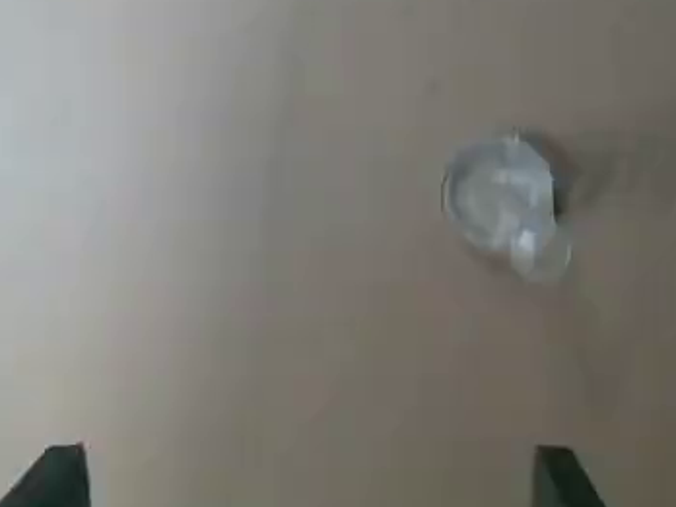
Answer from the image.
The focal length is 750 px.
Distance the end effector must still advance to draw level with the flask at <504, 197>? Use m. approximately 0.420 m
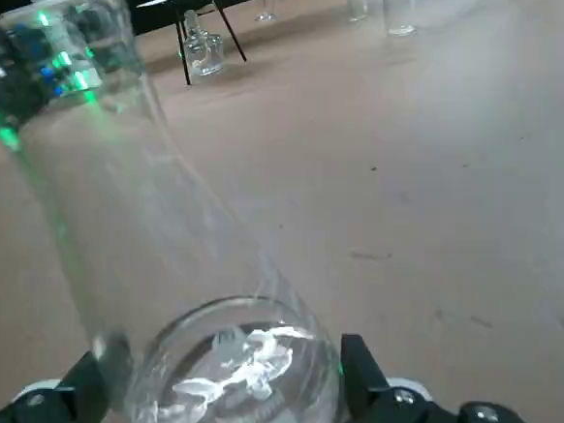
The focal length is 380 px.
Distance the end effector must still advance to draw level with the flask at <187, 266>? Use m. approximately 0.077 m
